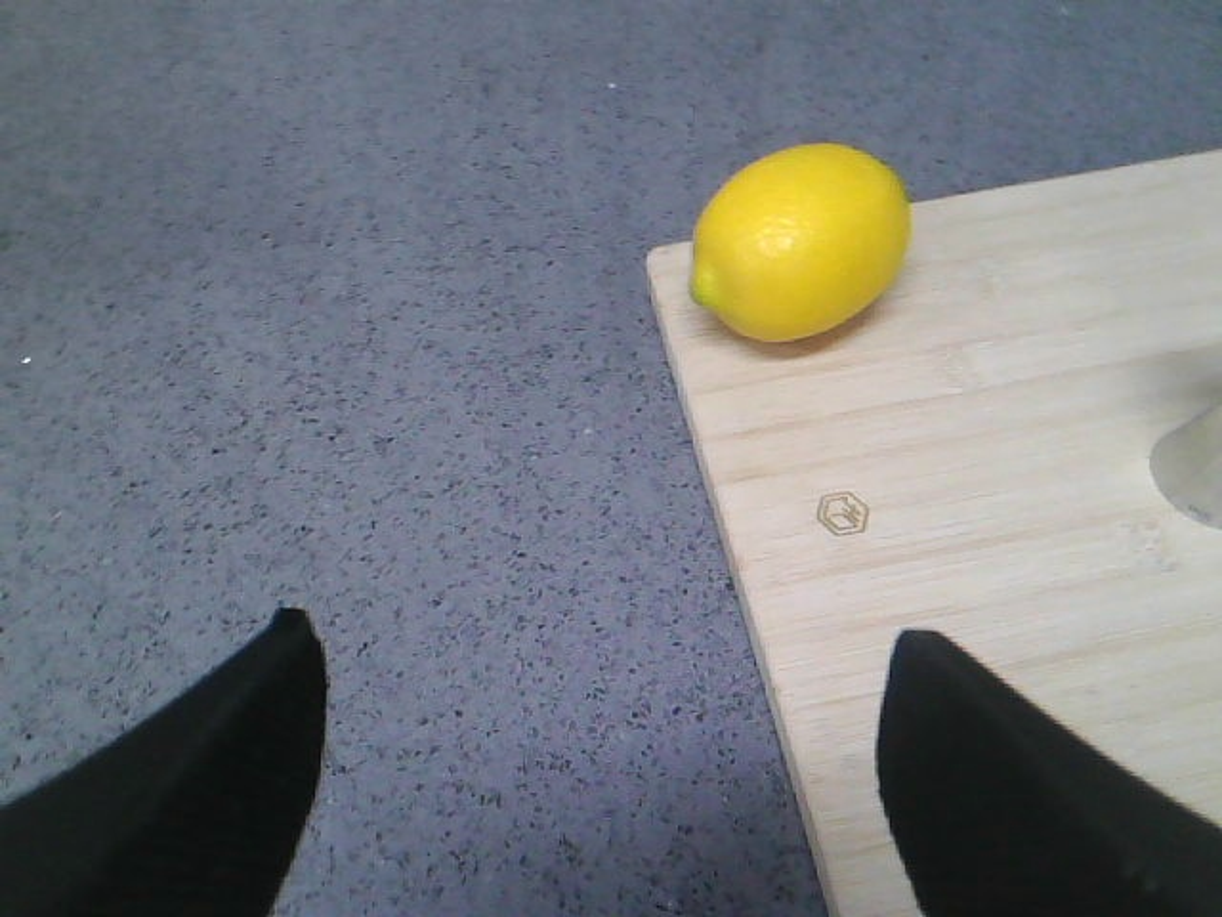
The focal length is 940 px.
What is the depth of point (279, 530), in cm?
34.6
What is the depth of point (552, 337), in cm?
39.2
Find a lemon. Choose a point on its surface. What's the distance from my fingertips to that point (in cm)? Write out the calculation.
Where the fingertips would meet: pixel (608, 687), depth ≈ 11.6 cm
Lemon: pixel (799, 239), depth ≈ 31.7 cm
Forward = object depth - fingertip depth = 31.7 - 11.6 = 20.1 cm
Right of the fingertips ≈ 6.3 cm
Down from the fingertips ≈ -9.4 cm
Distance = sqrt(forward^2 + right^2 + down^2) = sqrt(20.1^2 + 6.3^2 + (-9.4)^2) = 23.1 cm
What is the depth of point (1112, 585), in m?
0.301
